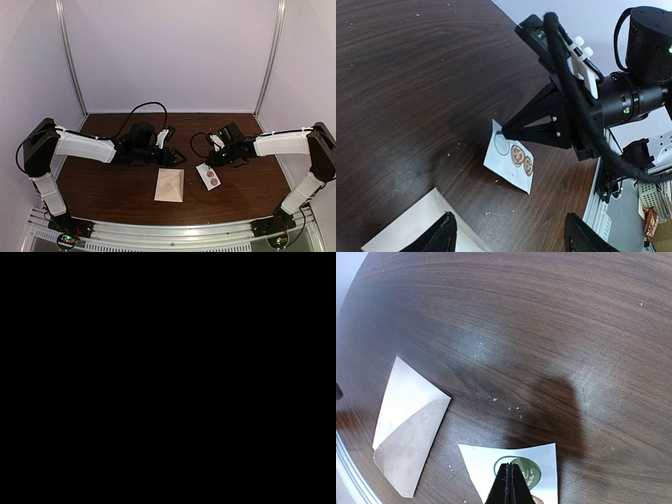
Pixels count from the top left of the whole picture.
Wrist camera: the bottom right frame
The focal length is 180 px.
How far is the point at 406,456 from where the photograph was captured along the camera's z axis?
6.27 inches

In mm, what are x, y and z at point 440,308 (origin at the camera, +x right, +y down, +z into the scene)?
(-80, -82, 195)

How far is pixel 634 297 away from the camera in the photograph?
0.406ft

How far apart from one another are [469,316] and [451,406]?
0.095m

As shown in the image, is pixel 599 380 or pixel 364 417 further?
pixel 364 417

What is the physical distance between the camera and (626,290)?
0.127m

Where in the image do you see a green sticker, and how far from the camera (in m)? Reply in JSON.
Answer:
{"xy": [527, 469], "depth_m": 0.103}

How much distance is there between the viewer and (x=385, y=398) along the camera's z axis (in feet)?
0.703

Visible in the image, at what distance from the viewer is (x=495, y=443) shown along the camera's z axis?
0.154 meters

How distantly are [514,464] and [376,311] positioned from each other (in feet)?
1.148

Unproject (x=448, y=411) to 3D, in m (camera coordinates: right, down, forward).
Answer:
(-0.059, 0.035, 0.174)

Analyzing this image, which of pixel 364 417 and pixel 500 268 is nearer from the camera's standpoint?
pixel 500 268

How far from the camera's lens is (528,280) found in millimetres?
161

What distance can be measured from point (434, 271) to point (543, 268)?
0.158 meters

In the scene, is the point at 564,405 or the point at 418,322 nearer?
the point at 564,405

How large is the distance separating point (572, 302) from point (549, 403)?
0.092 meters

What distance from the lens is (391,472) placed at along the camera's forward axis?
150mm

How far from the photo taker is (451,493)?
164mm
